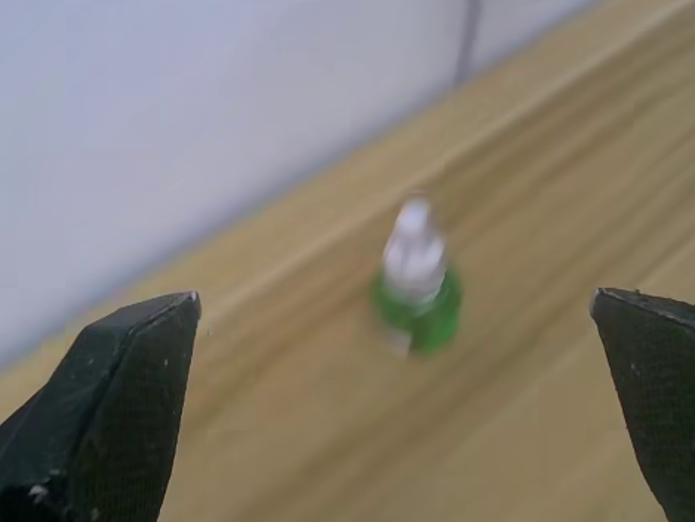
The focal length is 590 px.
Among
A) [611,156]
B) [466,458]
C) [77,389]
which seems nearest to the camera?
[77,389]

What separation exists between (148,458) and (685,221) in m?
0.334

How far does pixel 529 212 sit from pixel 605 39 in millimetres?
192

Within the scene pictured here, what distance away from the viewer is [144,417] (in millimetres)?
75

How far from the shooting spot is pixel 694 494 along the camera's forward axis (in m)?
0.073

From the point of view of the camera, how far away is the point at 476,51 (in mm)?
446

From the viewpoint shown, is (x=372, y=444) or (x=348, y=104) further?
(x=348, y=104)

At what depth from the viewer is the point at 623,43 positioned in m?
0.438

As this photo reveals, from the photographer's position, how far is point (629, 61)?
16.63 inches

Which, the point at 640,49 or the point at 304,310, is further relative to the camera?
the point at 640,49

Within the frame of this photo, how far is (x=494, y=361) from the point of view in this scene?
29.0 centimetres

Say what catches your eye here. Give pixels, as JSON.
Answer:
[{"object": "green bottle", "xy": [418, 301]}]

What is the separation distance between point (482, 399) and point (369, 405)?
55mm

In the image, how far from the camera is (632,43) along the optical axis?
436 millimetres

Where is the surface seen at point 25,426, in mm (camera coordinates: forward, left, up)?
(64, 36, -18)

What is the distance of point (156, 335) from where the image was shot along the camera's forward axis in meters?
0.081

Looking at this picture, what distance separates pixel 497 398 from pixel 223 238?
0.204 meters

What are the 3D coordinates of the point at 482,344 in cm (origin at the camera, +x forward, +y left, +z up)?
(29.7, -6.8, -4.2)
